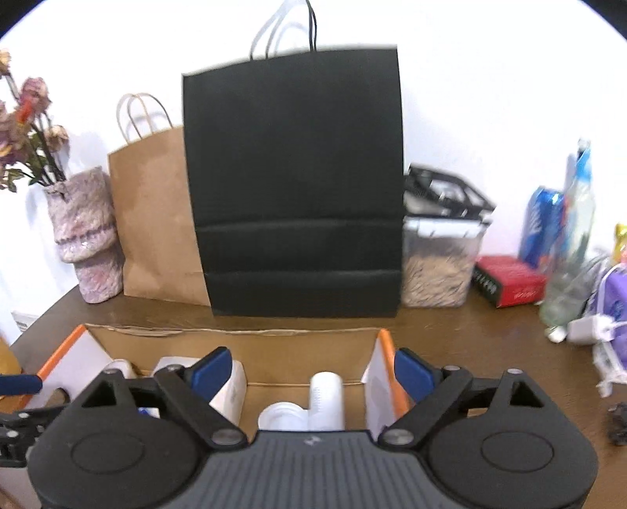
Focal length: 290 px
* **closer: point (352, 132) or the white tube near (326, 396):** white tube near (326, 396)
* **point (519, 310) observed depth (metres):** 0.34
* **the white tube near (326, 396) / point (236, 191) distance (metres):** 0.24
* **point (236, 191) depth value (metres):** 0.32
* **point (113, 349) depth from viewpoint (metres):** 0.27
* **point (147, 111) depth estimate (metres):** 0.36
